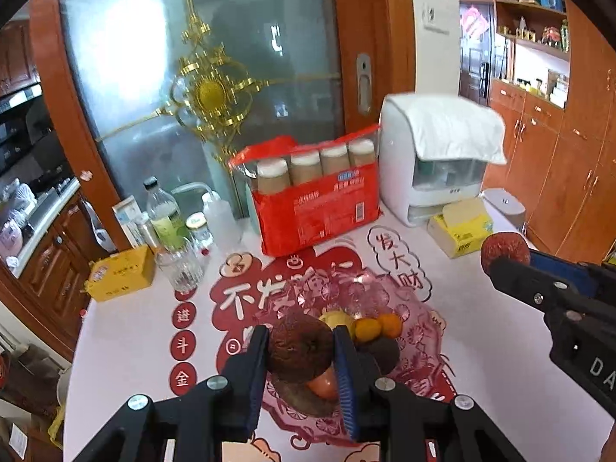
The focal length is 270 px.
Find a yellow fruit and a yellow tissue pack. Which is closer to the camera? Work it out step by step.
Yellow fruit: at (334, 317), depth ≈ 36.5 cm
Yellow tissue pack: at (463, 228), depth ≈ 48.4 cm
Comparison: 36.5 < 48.4
Answer: yellow fruit
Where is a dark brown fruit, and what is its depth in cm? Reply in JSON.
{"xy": [299, 352], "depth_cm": 10.1}
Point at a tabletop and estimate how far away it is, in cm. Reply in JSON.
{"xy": [125, 340], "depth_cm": 44.9}
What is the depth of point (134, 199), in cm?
56.9
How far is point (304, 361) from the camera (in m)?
0.100
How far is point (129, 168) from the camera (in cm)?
53.0
